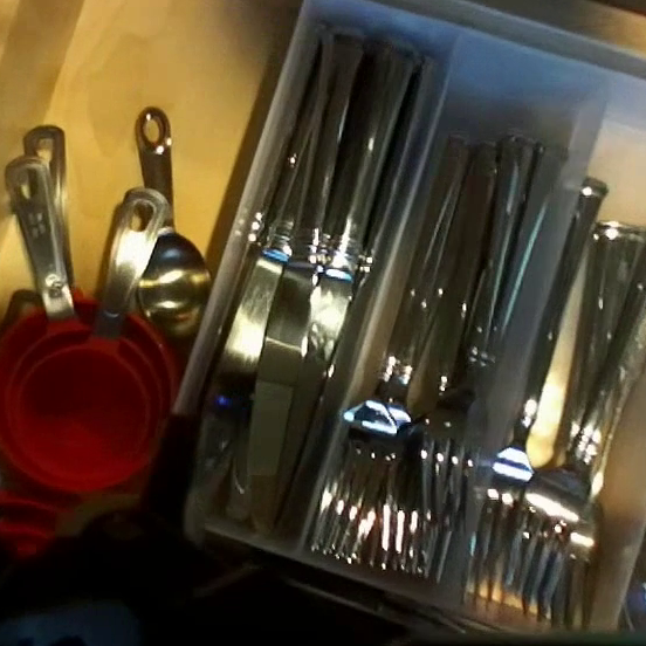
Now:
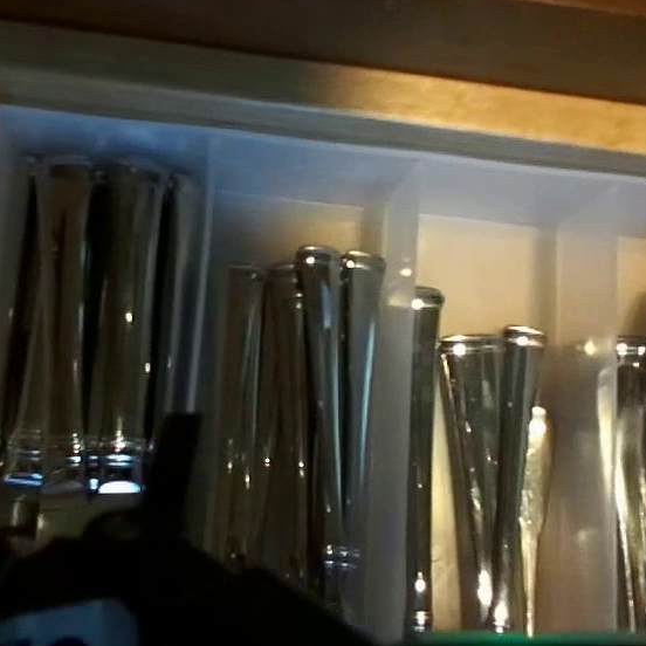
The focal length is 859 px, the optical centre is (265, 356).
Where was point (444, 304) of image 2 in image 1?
[607, 196]
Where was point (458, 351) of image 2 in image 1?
[609, 234]
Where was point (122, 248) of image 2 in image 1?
[374, 105]
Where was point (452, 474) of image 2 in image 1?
[579, 323]
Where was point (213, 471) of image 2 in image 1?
[402, 280]
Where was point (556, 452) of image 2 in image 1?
out of view
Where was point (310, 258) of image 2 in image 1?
[511, 139]
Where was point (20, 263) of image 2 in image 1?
[301, 103]
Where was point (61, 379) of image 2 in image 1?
[312, 191]
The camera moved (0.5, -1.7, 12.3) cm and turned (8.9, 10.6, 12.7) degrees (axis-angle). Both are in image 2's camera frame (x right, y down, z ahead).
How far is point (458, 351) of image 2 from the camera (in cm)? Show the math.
Match in image 1: (609, 234)
Lens distortion: small
Without the rotation = (609, 234) rotated by (-8.9, -10.6, -12.7) degrees = (415, 319)
Shift in x = 415 - 458 = -43 px
Pixels from centre = 415 - 265 = 150 px
Depth = (focal length * move right - pixels from centre * move ahead) / shift = (859 * 0.5 - 150 * 12.3) / (-43) = (429.5 - 1845) / (-43) = -1415.5 / (-43) = 32.9 cm
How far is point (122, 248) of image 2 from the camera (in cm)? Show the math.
Match in image 1: (374, 105)
Lens distortion: small
Without the rotation = (374, 105) rotated by (-8.9, -10.6, -12.7) degrees = (173, 244)
Shift in x = 173 - 122 = 51 px
Pixels from centre = 173 - 265 = -92 px
Depth = (focal length * move right - pixels from centre * move ahead) / shift = (859 * 0.5 - (-92) * 12.3) / 51 = (429.5 - (-1131.6)) / 51 = 1561.1 / 51 = 30.6 cm
